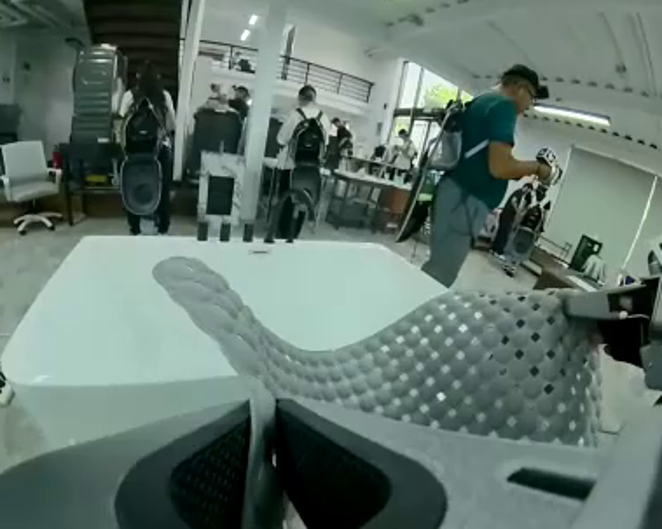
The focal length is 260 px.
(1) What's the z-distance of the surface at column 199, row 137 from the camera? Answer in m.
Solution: The camera is 2.658 metres from the surface at column 199, row 137.
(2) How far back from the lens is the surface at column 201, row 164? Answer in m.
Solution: It's roughly 2.269 metres from the lens.
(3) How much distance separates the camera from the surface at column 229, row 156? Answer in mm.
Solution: The surface at column 229, row 156 sits about 2380 millimetres away.
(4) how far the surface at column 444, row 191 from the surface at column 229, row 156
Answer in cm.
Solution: ~205.6 centimetres
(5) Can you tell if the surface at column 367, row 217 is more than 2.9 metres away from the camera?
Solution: yes
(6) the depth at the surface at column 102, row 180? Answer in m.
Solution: About 2.105 metres.
